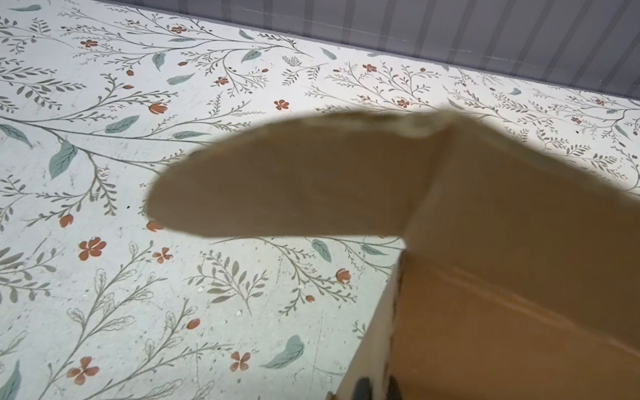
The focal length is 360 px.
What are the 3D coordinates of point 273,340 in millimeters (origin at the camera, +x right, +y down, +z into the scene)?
(-28, 85, 246)

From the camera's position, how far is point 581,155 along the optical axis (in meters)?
0.41

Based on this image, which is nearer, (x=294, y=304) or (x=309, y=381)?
(x=309, y=381)

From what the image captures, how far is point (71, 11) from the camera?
1.512 feet

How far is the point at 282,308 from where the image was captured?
0.852 feet

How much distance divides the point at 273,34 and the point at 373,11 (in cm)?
14.4

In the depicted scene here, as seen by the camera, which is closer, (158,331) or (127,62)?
(158,331)

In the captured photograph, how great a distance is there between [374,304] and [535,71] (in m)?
0.50

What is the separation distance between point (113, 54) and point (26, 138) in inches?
5.19

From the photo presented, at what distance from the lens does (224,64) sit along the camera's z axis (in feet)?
1.43

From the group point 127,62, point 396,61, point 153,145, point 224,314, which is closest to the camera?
point 224,314

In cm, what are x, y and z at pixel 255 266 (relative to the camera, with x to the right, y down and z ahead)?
(-4.5, 4.5, 27.8)

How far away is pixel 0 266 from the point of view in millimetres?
263

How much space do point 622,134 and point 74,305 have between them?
0.63 metres

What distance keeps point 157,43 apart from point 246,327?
34.0 cm

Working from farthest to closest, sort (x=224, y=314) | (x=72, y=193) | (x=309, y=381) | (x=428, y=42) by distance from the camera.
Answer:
1. (x=428, y=42)
2. (x=72, y=193)
3. (x=224, y=314)
4. (x=309, y=381)

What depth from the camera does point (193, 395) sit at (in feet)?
0.73

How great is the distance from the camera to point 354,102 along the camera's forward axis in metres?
0.42

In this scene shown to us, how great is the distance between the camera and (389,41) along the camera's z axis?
53.7 cm

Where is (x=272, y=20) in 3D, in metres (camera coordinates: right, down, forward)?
(-0.064, -0.241, 0.531)

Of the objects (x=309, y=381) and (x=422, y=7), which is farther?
(x=422, y=7)

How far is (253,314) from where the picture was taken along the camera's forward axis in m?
0.26

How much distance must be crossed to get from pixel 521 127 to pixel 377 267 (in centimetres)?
29.4
